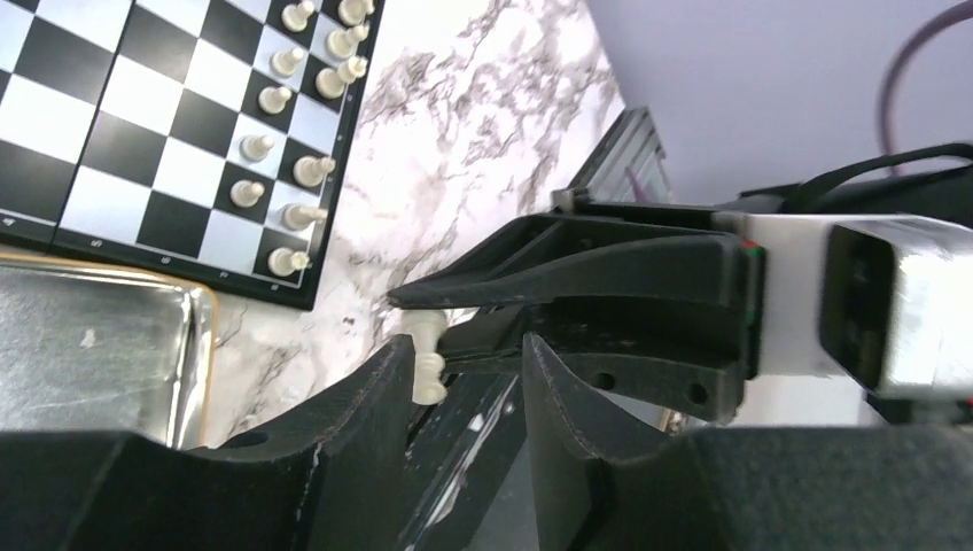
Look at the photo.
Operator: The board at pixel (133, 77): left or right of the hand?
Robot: Left.
